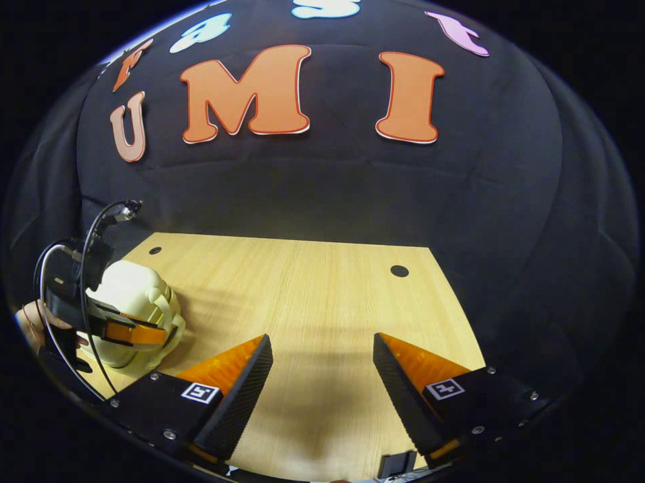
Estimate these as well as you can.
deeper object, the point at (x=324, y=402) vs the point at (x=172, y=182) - the point at (x=172, y=182)
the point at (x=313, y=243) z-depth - 0.688 m
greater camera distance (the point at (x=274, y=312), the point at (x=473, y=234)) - the point at (x=473, y=234)
